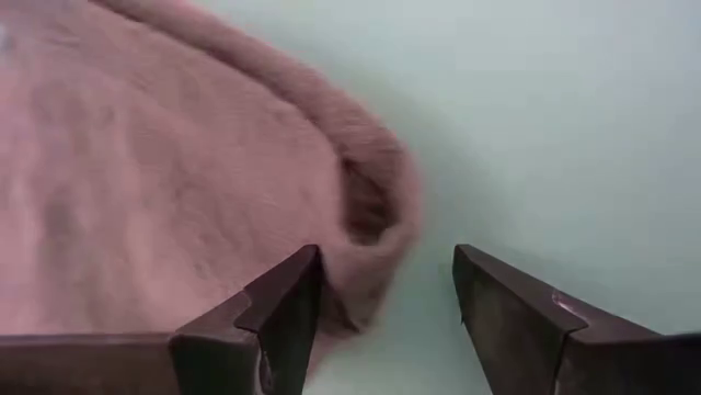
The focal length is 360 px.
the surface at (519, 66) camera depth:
124 mm
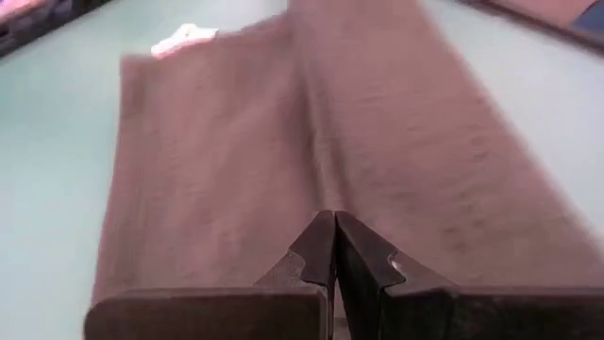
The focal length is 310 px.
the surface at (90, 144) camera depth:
219 mm
